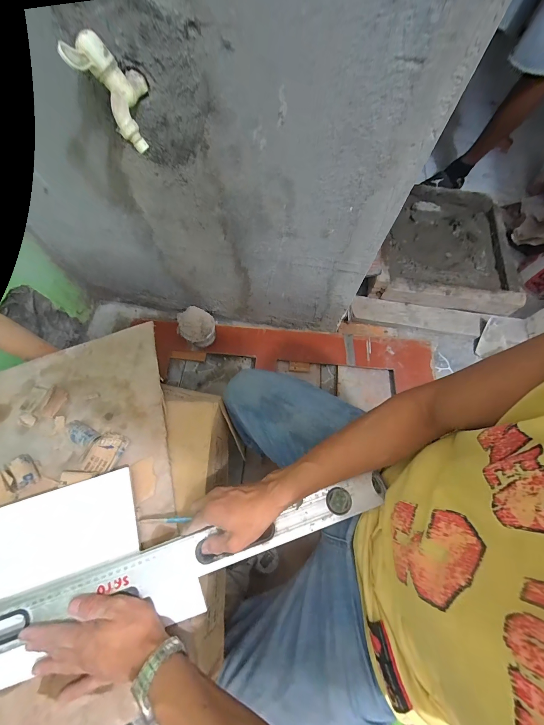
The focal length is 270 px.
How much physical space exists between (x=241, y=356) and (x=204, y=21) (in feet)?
2.04

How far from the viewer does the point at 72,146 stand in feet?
1.42

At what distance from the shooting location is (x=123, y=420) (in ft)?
1.63

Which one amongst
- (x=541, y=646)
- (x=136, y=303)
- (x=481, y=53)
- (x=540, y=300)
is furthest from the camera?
(x=540, y=300)

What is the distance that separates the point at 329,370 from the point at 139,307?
1.995 feet

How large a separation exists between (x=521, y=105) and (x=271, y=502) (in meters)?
1.31

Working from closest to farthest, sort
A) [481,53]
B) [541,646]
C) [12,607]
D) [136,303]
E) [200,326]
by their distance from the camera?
[541,646] → [481,53] → [12,607] → [200,326] → [136,303]

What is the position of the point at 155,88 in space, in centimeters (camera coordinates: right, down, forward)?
(-15.0, -35.4, 35.0)

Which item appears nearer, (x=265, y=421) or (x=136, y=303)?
(x=265, y=421)

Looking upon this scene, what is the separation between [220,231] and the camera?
53.6 cm

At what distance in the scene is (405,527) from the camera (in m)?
0.31

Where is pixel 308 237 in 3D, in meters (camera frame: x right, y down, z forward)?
(0.069, -0.236, 0.513)

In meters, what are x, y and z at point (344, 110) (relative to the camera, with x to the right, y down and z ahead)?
(0.090, -0.310, 0.335)

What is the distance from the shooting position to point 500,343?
32.27 inches

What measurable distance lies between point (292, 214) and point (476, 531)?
1.594ft

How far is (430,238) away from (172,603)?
111.8 centimetres

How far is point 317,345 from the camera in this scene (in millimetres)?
797

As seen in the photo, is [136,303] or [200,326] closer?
[200,326]

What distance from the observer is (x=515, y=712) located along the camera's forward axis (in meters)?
0.16

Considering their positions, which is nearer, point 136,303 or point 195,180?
point 195,180

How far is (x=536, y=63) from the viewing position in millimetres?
635

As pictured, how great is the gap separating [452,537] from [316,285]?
523mm

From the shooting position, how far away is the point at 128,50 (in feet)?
1.06
